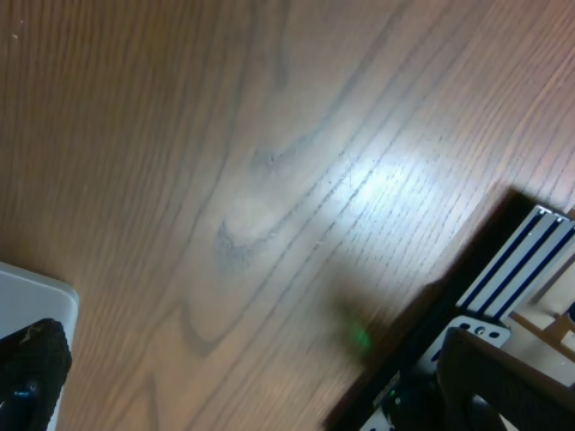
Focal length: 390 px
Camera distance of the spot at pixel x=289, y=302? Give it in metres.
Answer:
0.320 metres.
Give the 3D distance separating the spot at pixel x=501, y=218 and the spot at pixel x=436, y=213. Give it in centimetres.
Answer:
5.7 centimetres.
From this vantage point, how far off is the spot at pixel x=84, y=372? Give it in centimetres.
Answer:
30.9 centimetres.
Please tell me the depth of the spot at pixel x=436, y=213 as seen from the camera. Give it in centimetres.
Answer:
31.1 centimetres.
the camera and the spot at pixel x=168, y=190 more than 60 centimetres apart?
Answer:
No.
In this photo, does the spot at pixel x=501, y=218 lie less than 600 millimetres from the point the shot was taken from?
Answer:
Yes.
